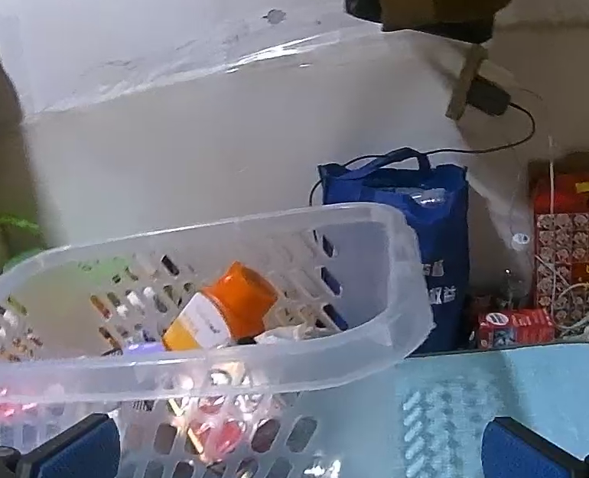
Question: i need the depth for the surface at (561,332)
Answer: approx. 0.95 metres

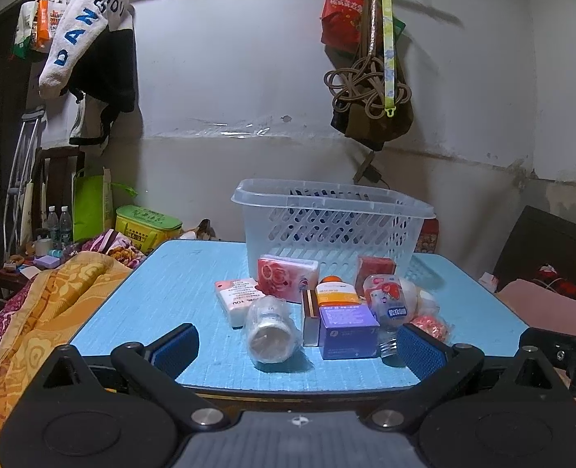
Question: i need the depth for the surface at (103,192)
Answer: approx. 1.04 metres

